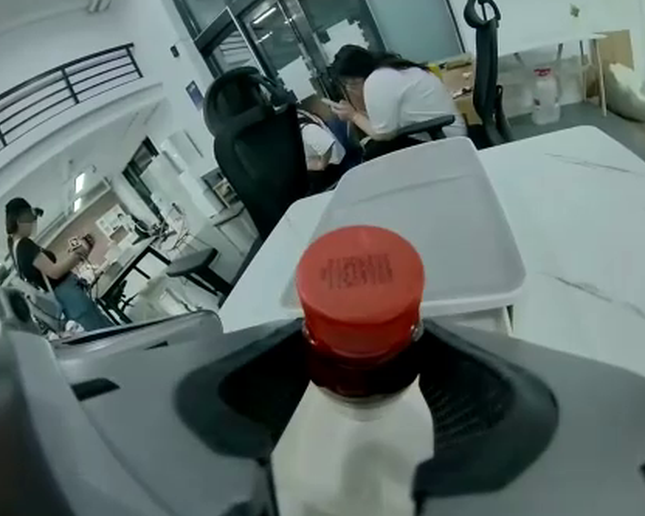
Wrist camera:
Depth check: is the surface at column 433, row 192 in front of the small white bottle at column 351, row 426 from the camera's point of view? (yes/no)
no
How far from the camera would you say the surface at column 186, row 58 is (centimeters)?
261.0 centimeters
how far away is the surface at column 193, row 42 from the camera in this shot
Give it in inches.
101.6 inches
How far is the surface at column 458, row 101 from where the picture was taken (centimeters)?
140.3 centimeters
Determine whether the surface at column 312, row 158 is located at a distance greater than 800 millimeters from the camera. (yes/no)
yes
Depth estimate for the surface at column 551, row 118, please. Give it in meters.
1.229 meters
